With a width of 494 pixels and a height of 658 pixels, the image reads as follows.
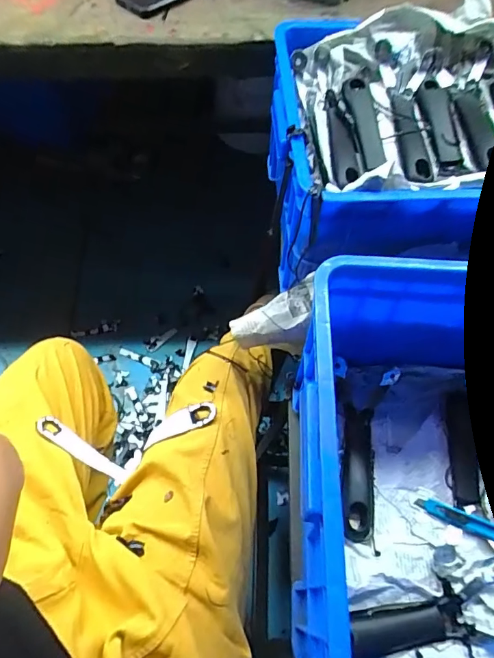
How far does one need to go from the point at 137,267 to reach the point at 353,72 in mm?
879

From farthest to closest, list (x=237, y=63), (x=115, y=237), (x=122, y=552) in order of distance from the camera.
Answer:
(x=115, y=237)
(x=237, y=63)
(x=122, y=552)

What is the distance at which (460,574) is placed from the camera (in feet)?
1.49

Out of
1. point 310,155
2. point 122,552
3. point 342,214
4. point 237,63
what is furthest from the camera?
point 237,63

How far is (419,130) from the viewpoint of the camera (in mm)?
557

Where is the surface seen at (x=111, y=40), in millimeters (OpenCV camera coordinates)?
(-196, -418, 632)

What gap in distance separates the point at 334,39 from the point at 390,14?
0.08m

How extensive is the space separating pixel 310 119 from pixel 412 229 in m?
0.22

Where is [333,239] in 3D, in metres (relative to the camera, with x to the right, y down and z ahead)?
(0.098, -0.102, 0.495)

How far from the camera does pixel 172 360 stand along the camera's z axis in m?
1.15

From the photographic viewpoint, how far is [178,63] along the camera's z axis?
2.128 feet

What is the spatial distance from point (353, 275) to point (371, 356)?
0.16 metres

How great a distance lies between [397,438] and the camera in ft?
1.74

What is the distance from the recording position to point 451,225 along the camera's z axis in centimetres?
48.8

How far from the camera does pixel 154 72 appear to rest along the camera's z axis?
2.161 feet

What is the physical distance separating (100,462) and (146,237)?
85.8 cm

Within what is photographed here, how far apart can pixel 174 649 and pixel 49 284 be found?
3.764 ft

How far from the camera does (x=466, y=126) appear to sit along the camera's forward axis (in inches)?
22.29

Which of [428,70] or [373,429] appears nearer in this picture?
[373,429]

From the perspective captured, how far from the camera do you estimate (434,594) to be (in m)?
0.44

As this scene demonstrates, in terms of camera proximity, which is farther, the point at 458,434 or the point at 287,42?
the point at 287,42

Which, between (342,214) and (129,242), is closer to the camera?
(342,214)

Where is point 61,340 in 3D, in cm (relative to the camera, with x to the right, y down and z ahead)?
(-28.2, 1.8, 66.1)
